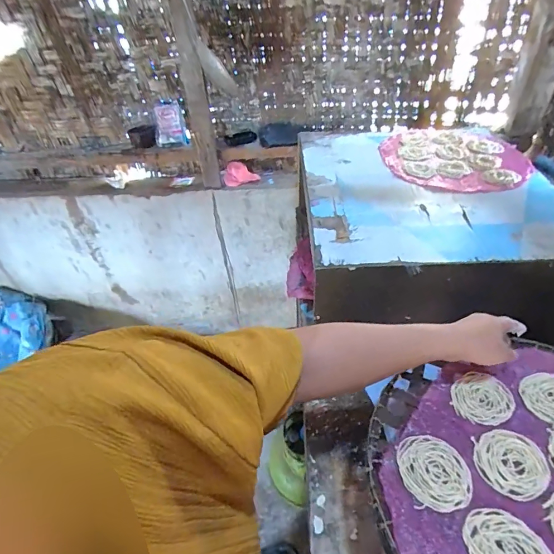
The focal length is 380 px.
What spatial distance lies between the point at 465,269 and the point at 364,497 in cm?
39.5

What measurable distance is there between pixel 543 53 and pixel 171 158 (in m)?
1.156

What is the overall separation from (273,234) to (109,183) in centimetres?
63.3

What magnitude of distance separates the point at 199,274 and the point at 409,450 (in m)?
1.228

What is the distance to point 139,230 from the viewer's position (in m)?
1.405

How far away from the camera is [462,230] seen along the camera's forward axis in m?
0.708

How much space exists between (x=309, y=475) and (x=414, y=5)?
1243 mm

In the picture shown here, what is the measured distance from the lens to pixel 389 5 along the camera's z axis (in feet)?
3.541

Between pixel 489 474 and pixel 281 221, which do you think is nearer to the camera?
pixel 489 474

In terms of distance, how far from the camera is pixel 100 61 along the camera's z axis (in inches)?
45.07

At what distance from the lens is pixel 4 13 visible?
1.067m

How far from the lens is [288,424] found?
122.2 centimetres

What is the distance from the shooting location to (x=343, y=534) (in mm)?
553

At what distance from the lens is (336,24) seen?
111.8 cm

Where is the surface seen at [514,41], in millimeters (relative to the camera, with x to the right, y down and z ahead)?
(690, -685, 1097)

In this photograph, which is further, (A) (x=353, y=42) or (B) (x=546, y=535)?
(A) (x=353, y=42)

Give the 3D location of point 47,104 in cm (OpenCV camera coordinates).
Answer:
(-76.4, -57.4, 123.8)

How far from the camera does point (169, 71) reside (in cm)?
117.6

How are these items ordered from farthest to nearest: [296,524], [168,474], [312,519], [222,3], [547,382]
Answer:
[296,524] → [222,3] → [312,519] → [547,382] → [168,474]

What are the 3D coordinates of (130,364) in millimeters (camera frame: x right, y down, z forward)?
(-91, 54, 230)

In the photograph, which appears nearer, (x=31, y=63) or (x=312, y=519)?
(x=312, y=519)

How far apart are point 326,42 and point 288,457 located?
1262 mm

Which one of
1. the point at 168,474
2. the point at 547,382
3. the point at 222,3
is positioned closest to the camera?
the point at 168,474
